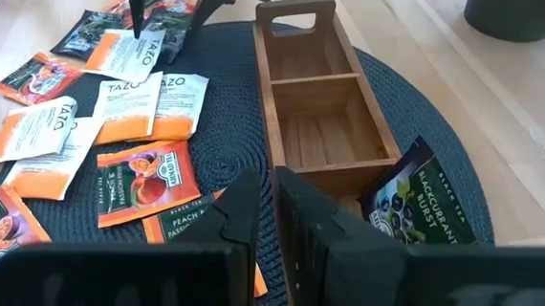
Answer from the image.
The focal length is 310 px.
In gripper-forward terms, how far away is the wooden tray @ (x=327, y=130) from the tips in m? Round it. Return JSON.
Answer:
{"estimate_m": 0.15}
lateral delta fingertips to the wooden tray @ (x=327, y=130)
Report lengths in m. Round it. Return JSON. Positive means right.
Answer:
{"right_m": 0.06}
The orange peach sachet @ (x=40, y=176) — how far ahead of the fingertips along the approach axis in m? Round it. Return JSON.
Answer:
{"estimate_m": 0.13}
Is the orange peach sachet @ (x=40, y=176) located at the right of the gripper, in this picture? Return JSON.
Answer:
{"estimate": false}
